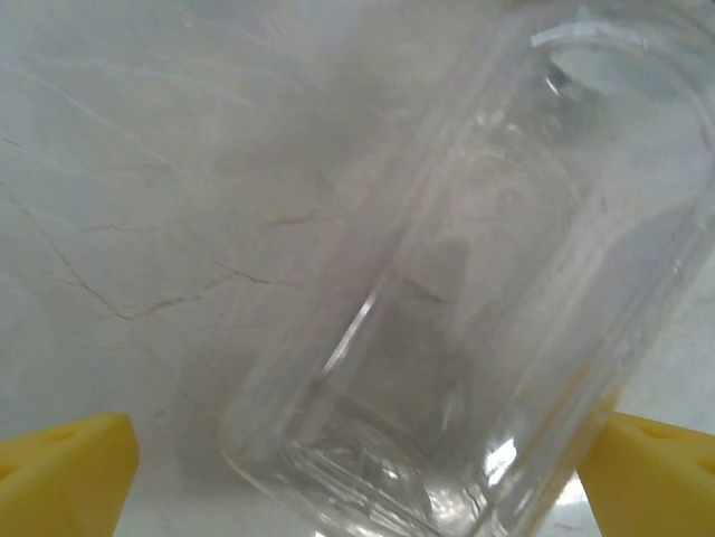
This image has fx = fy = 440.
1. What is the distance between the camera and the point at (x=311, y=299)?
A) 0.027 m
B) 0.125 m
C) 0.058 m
B) 0.125 m
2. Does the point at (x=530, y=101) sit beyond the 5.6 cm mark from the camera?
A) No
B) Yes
B) Yes
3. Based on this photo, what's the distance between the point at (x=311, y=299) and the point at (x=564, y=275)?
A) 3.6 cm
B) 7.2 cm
B) 7.2 cm
